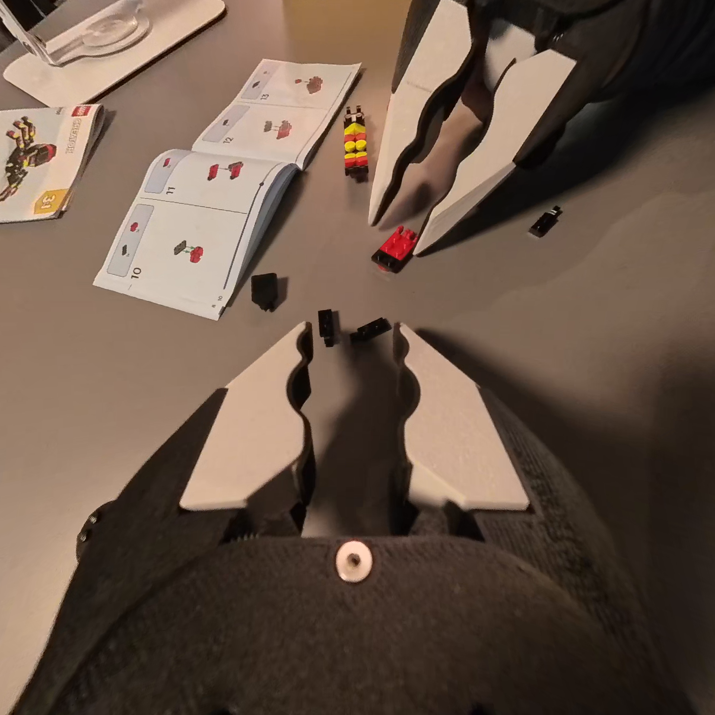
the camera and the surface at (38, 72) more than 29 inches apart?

no

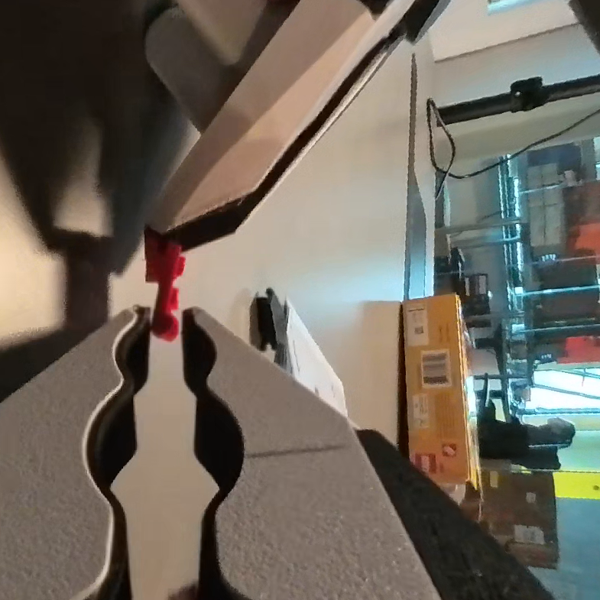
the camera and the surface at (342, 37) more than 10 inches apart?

no

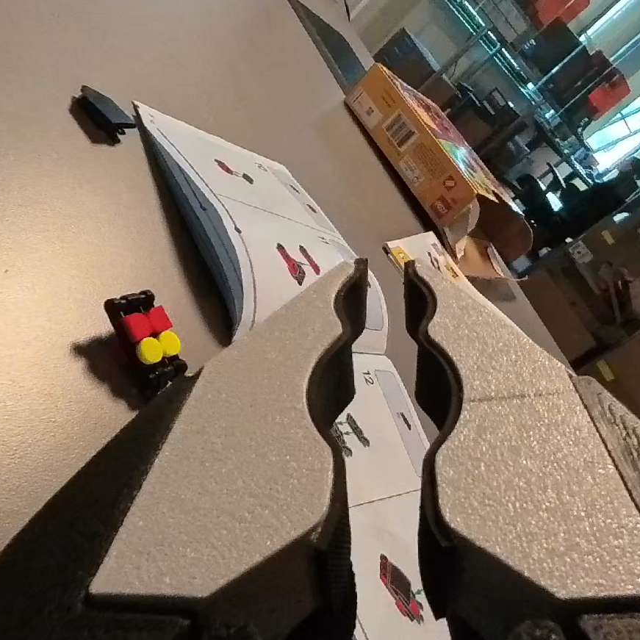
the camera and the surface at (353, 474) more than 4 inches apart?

yes

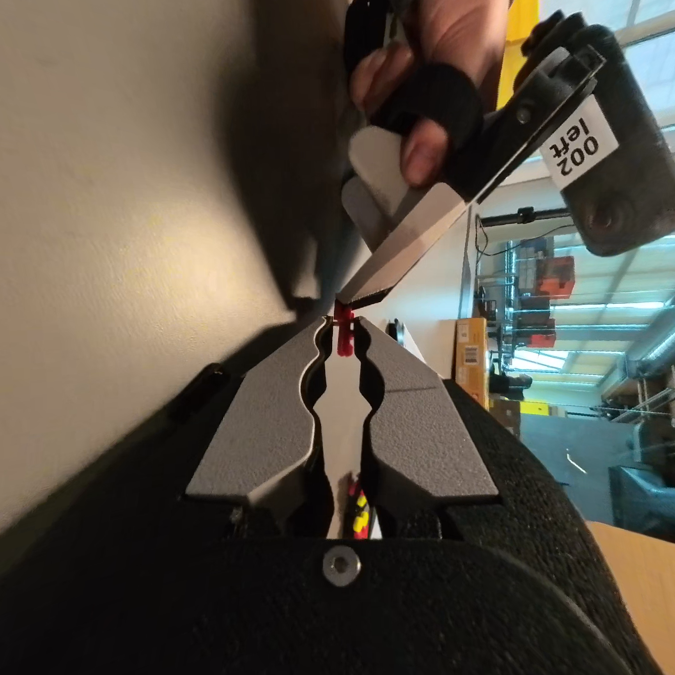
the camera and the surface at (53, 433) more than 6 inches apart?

no

